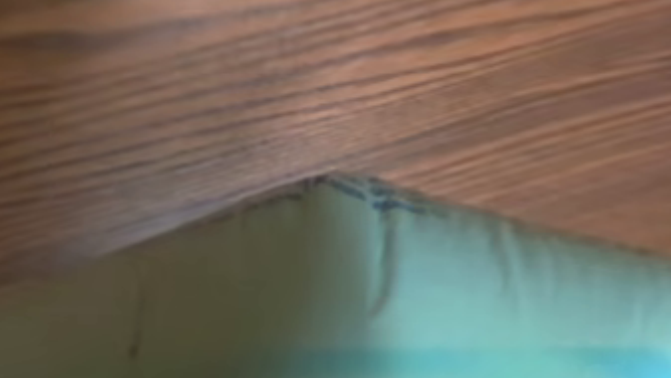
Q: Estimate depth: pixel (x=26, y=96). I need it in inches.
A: About 7.5 in
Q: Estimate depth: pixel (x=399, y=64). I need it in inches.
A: About 8.9 in
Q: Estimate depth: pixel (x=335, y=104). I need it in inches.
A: About 8.8 in
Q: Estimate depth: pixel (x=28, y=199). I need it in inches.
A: About 8.0 in
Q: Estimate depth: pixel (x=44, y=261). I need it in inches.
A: About 8.3 in
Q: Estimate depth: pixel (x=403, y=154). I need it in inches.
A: About 9.4 in
